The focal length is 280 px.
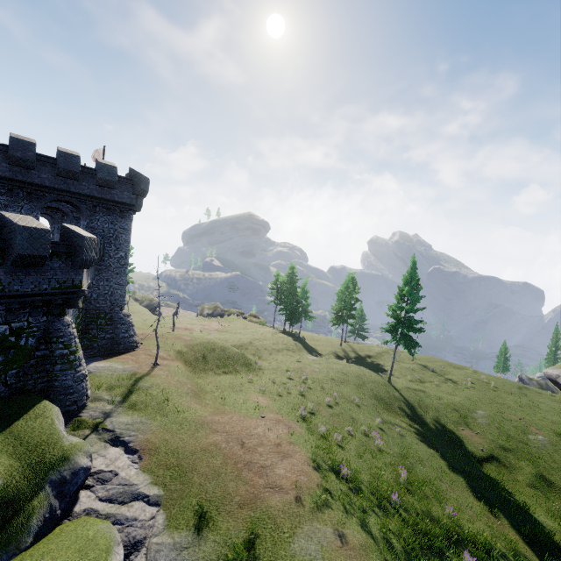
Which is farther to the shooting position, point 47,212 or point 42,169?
point 47,212

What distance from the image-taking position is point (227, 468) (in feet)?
44.4

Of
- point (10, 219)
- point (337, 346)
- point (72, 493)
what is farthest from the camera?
point (337, 346)

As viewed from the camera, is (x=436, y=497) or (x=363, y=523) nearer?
(x=363, y=523)

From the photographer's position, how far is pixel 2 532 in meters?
9.13

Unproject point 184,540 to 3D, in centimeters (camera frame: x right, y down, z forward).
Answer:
(-357, 968, 1045)

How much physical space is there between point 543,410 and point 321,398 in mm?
28171

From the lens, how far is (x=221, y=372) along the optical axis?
26625mm

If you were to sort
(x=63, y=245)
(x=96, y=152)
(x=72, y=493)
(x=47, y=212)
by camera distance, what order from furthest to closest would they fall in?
1. (x=47, y=212)
2. (x=96, y=152)
3. (x=63, y=245)
4. (x=72, y=493)

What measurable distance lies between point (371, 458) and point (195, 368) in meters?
16.1

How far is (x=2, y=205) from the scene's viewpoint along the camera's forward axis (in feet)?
63.9

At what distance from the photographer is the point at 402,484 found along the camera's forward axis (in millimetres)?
17062

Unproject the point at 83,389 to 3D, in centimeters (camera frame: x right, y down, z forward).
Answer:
(-1107, 614, 1577)

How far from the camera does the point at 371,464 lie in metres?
17.7

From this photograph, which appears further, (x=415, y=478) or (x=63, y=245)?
(x=415, y=478)

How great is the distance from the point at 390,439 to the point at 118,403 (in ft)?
64.5

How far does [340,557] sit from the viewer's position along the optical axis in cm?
965

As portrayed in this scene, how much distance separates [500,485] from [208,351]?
26.7 meters

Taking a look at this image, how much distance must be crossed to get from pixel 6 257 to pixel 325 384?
2617 cm

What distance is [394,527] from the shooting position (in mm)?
12398

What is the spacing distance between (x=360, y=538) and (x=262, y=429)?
7560 mm

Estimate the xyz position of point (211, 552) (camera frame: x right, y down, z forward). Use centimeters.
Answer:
(-248, 979, 1009)

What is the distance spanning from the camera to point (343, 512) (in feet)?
38.6
